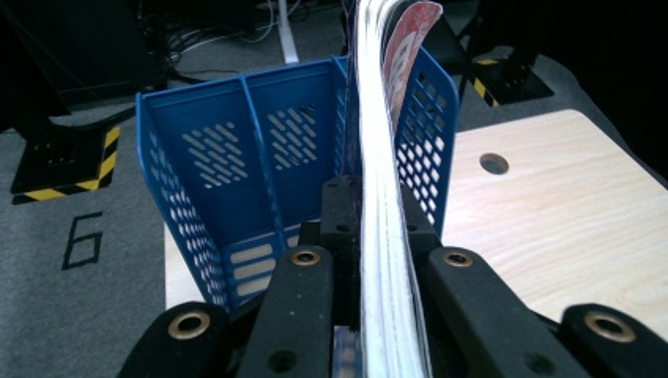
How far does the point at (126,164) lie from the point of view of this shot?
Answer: 140.1cm
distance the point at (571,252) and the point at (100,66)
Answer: 181.7cm
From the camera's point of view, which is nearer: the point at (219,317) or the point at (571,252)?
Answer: the point at (219,317)
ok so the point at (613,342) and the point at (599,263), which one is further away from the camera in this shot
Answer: the point at (599,263)
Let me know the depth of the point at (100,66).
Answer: 149.6cm
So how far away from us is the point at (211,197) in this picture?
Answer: 40.0cm
